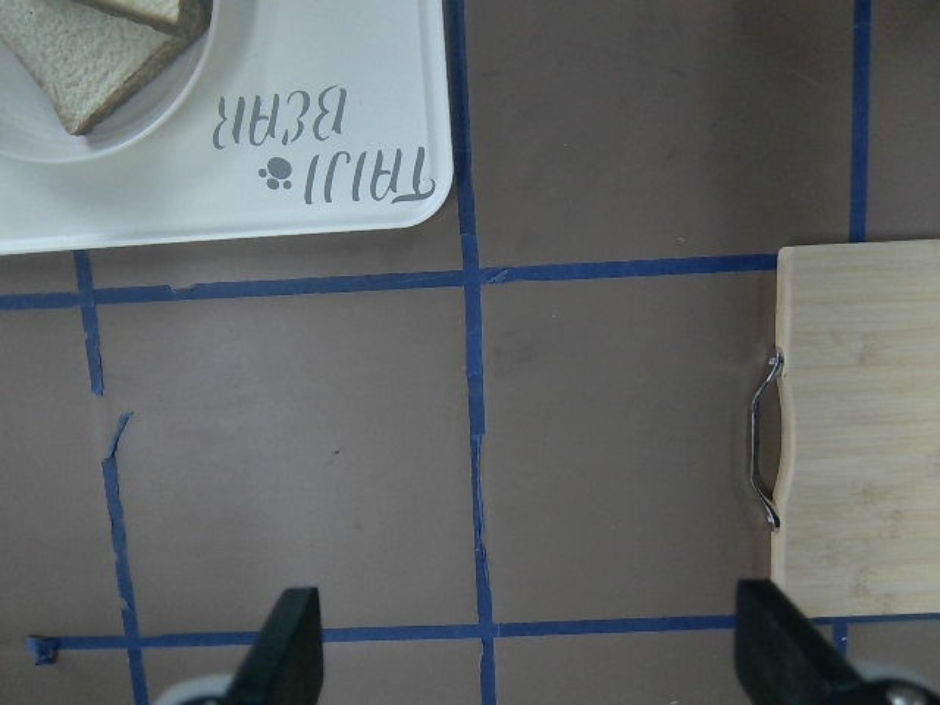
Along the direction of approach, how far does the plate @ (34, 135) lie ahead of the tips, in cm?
Around 27.5 cm.
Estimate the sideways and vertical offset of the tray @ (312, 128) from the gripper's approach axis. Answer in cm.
11.1 cm left, 17.0 cm up.
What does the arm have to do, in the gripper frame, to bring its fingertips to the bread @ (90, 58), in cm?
24.0 cm left, 21.0 cm up, 26.1 cm forward.
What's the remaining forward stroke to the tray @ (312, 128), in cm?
Around 26.9 cm.
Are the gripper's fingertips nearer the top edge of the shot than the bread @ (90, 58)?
No.
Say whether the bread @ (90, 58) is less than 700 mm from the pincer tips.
Yes.
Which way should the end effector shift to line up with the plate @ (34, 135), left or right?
Left.
